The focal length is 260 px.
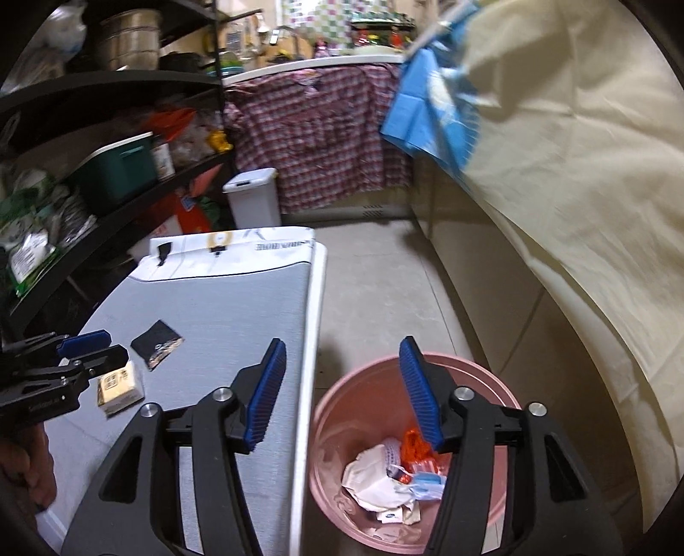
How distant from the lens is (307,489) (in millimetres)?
180

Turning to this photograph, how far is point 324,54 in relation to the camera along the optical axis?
114.8 cm

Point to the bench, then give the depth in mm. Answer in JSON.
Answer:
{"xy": [222, 300], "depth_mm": 384}

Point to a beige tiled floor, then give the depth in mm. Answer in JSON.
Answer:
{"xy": [385, 274], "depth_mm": 945}

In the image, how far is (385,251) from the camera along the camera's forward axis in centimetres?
107.3

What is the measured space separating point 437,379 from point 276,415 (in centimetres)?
19.1

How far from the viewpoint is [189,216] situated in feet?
2.753

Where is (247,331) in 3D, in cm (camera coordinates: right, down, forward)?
(-12.2, 6.6, 32.1)

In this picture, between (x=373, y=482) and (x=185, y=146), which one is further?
(x=185, y=146)

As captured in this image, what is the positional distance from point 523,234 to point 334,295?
0.670 metres

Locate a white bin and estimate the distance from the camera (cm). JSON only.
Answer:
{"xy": [255, 197], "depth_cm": 97.9}

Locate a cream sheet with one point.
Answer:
(577, 171)

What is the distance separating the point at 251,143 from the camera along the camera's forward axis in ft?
3.404

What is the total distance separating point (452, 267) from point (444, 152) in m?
0.327

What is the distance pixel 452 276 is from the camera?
0.715 meters

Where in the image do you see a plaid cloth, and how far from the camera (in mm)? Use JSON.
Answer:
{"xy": [321, 141], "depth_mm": 1038}

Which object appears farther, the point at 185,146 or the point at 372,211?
the point at 372,211

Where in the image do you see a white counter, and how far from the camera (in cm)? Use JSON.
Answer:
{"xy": [299, 66], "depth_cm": 83.9}

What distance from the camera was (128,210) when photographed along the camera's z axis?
468 mm

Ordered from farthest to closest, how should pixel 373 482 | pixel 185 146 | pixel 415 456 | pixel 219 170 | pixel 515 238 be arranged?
pixel 219 170, pixel 185 146, pixel 415 456, pixel 373 482, pixel 515 238

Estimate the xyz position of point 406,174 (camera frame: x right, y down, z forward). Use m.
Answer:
(0.286, -0.469, 1.070)

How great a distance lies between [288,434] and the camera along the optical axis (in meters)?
0.203

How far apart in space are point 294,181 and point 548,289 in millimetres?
1111
